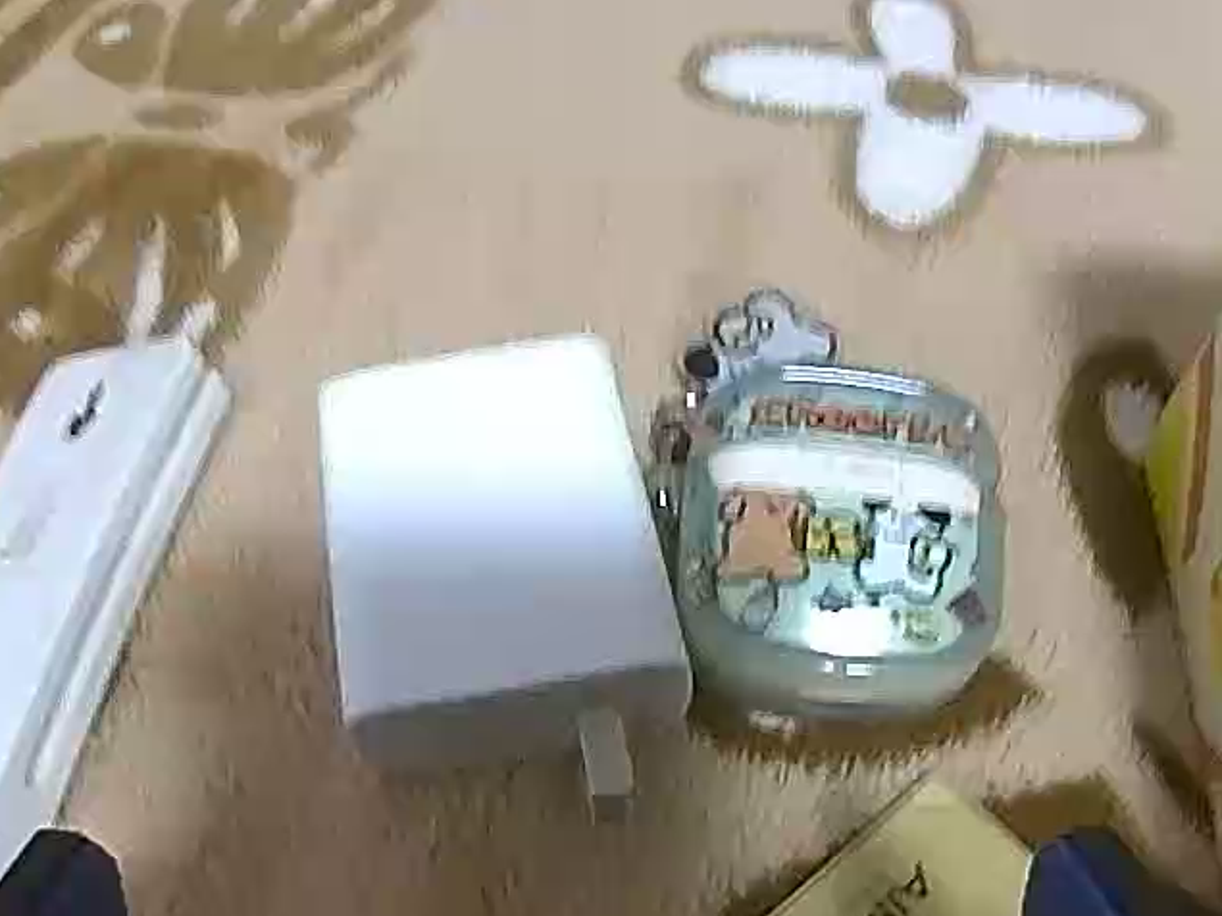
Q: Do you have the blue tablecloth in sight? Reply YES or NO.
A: NO.
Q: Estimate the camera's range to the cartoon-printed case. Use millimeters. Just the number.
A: 182
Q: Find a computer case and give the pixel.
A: No computer case visible.
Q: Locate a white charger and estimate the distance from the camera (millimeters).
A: (491, 576), 181 millimetres
